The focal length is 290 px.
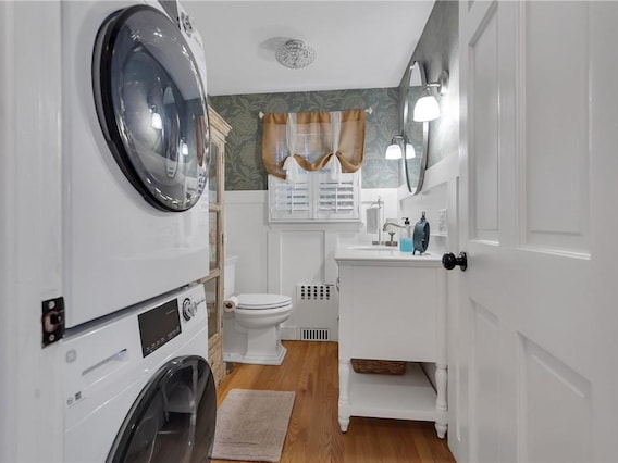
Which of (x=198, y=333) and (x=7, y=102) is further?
(x=198, y=333)

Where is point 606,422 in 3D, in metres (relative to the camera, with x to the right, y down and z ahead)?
(0.36, 0.23, 0.35)

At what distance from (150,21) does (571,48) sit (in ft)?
2.74

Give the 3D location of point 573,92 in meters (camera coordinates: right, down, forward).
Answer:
(0.39, -0.20, 0.42)

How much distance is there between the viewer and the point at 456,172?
4.44ft

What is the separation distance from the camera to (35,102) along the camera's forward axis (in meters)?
0.41

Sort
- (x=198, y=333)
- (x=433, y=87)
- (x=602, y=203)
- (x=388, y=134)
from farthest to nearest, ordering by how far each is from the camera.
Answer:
(x=388, y=134), (x=433, y=87), (x=198, y=333), (x=602, y=203)

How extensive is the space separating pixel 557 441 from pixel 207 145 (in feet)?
3.59

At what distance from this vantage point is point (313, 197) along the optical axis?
2.71m

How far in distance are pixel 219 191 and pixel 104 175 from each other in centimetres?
154

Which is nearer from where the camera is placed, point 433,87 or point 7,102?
point 7,102

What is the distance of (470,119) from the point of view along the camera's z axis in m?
0.81

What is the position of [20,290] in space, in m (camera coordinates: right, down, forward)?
(-0.39, 0.08, 0.39)

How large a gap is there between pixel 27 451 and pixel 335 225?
2.41 meters

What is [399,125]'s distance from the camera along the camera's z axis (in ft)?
8.67

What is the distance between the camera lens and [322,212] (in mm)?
2703

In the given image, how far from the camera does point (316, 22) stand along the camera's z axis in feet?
6.10

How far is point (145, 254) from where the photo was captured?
660 mm

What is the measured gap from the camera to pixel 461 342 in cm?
88

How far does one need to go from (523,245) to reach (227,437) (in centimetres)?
155

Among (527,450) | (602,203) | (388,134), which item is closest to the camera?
(602,203)

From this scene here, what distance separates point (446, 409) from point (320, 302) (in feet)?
4.68

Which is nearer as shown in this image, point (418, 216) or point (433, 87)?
point (433, 87)
